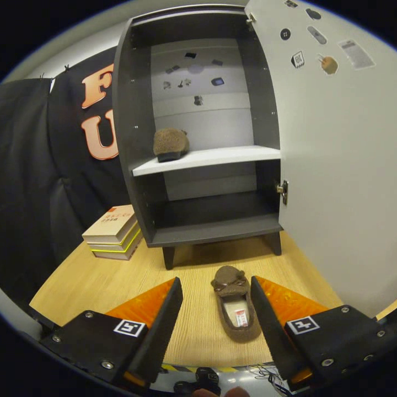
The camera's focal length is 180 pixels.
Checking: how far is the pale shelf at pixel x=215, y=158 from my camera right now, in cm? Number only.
34.5

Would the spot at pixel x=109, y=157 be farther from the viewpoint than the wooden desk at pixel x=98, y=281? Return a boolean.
true

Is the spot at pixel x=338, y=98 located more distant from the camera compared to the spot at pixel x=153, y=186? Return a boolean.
false

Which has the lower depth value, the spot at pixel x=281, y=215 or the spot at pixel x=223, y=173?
spot at pixel x=281, y=215

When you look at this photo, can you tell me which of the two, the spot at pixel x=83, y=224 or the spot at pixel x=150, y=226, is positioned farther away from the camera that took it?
spot at pixel x=83, y=224

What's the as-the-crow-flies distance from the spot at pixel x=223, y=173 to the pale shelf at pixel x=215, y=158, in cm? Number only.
27.1

